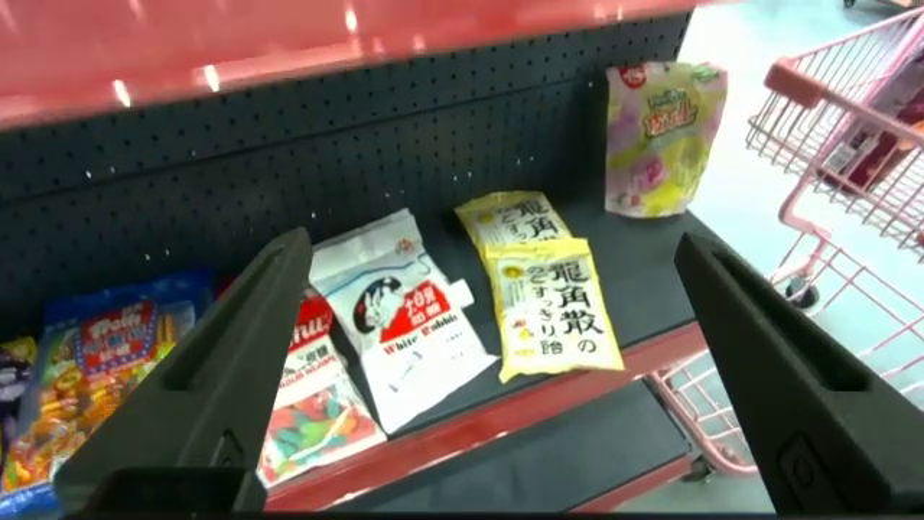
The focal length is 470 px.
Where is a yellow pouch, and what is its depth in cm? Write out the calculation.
Position in the image: (550, 309)
Endpoints: (495, 314), (602, 301)
Size in pixels = √((602 − 495)² + (314 − 301)²) = 108 px
True size ≈ 12.4 cm
Distance = focal length × true size ÷ size in pixels = 470 × 12.4 ÷ 108 = 54.0 cm
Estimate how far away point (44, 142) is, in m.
0.435
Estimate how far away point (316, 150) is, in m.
0.539
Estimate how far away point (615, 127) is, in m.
0.616
